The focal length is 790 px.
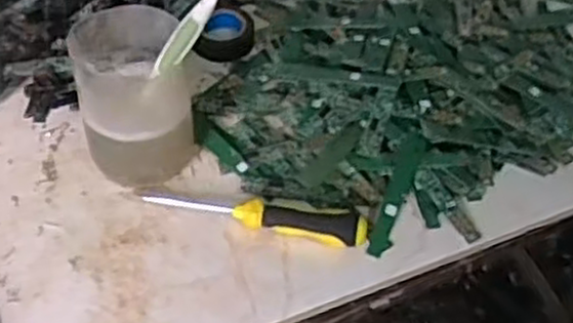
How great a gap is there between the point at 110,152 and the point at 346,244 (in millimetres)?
164

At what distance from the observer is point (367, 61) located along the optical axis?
57.4 cm

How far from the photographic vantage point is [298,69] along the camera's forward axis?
0.590 m

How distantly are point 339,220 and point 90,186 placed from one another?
0.553 ft

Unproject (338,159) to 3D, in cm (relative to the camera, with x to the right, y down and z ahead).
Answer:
(3.5, -0.1, 54.4)

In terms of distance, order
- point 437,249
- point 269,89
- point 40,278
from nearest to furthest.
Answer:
point 40,278, point 437,249, point 269,89

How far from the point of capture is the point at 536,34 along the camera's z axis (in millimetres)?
636

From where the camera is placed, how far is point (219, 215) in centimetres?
52.0

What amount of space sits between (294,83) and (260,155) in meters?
0.062

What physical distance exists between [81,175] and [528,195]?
302 mm

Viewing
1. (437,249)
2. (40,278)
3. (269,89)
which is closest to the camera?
(40,278)

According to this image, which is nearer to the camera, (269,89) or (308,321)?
(308,321)

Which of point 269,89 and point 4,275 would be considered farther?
point 269,89

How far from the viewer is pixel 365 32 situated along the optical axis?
600 mm

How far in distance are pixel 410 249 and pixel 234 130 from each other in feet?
0.487

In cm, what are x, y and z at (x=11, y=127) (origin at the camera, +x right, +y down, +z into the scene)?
(-19.8, -2.4, 55.3)

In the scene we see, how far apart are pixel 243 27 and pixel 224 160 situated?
0.134 m

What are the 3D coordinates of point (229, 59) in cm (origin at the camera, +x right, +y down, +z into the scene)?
(-4.5, -7.9, 61.5)

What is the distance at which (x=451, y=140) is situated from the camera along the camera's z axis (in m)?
0.550

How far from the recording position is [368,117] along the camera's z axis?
54.9 cm

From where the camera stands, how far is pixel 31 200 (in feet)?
1.682

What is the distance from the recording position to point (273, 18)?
0.649 metres

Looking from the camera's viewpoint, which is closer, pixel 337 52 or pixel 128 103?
pixel 128 103
